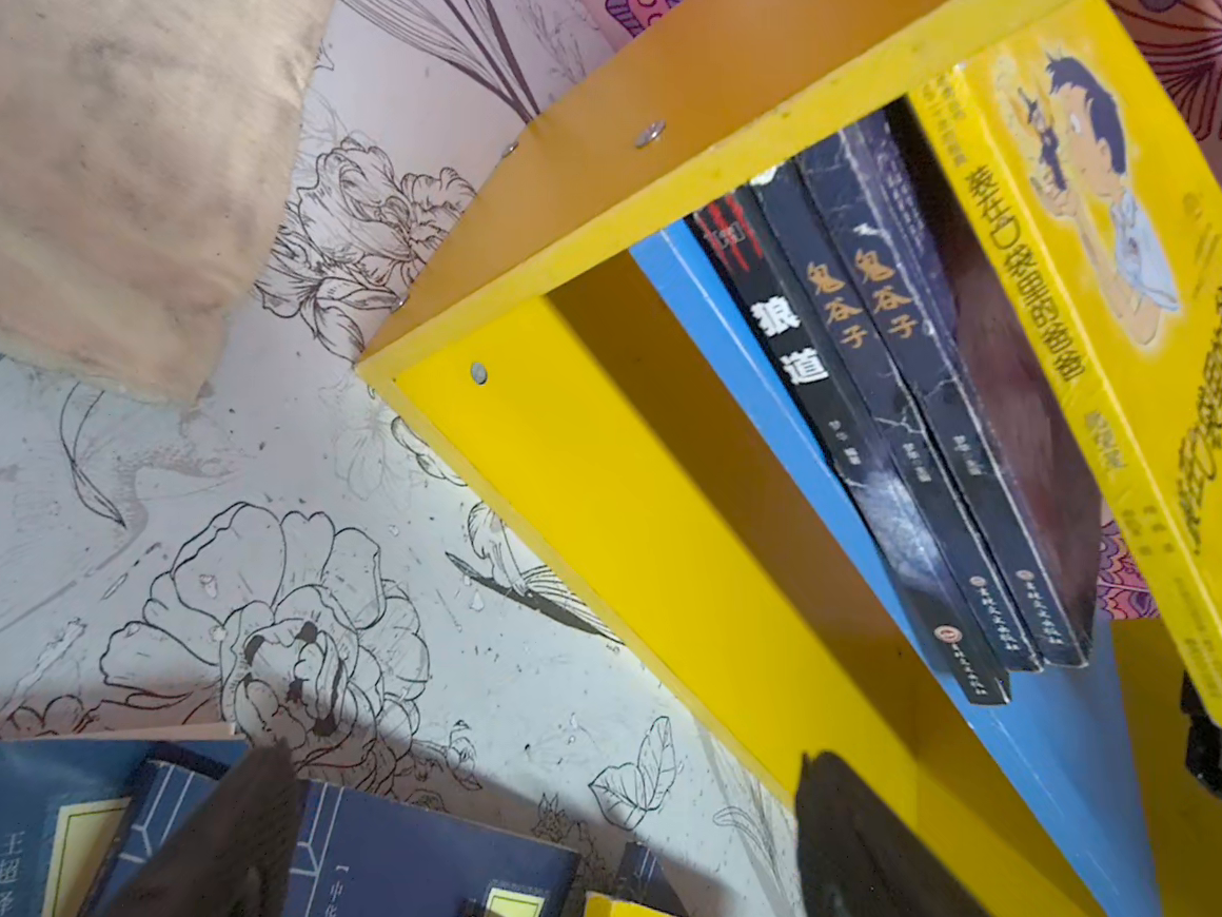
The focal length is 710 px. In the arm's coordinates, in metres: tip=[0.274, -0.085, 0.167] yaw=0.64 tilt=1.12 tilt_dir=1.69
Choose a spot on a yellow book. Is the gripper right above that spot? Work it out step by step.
Yellow book: at (1204, 405)
Going straight down, the gripper lands at: (156, 771)
Error right in the image ≈ 0.209 m
Error up in the image ≈ 0.091 m
Image right, in the arm's axes = (cos(yaw), sin(yaw)) = (cos(0.64), sin(0.64)) = (0.802, 0.597)
Image up, in the arm's axes = (-sin(yaw), cos(yaw)) = (-0.597, 0.802)
Move = error right × image right + error up × image up = 0.209 × (0.802, 0.597) + 0.091 × (-0.597, 0.802) = (0.113, 0.198) m
Goal = tip + move = (0.274, -0.085) + (0.113, 0.198) = (0.387, 0.113) m
Length of the move = √(0.113² + 0.198²) = 0.228 m
Lined up (within 0.02 m)? 0.228 ≥ 0.02, so no
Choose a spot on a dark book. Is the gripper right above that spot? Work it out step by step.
Dark book: at (733, 229)
Going straight down, the gripper lands at: (156, 771)
Error right in the image ≈ 0.074 m
Error up in the image ≈ 0.123 m
Image right, in the arm's axes = (cos(yaw), sin(yaw)) = (cos(0.64), sin(0.64)) = (0.802, 0.597)
Image up, in the arm's axes = (-sin(yaw), cos(yaw)) = (-0.597, 0.802)
Move = error right × image right + error up × image up = 0.074 × (0.802, 0.597) + 0.123 × (-0.597, 0.802) = (-0.014, 0.143) m
Goal = tip + move = (0.274, -0.085) + (-0.014, 0.143) = (0.260, 0.058) m
Length of the move = √((-0.014)² + 0.143²) = 0.144 m
Lined up (within 0.02 m)? 0.144 ≥ 0.02, so no
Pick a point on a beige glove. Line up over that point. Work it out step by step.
Beige glove: at (10, 62)
Going straight down, the gripper lands at: (156, 771)
Error right in the image ≈ -0.073 m
Error up in the image ≈ 0.179 m
Image right, in the arm's axes = (cos(yaw), sin(yaw)) = (cos(0.64), sin(0.64)) = (0.802, 0.597)
Image up, in the arm's axes = (-sin(yaw), cos(yaw)) = (-0.597, 0.802)
Move = error right × image right + error up × image up = -0.073 × (0.802, 0.597) + 0.179 × (-0.597, 0.802) = (-0.165, 0.100) m
Goal = tip + move = (0.274, -0.085) + (-0.165, 0.100) = (0.109, 0.015) m
Length of the move = √((-0.165)² + 0.100²) = 0.193 m
Lined up before moving (within 0.02 m)? 0.193 ≥ 0.02, so no
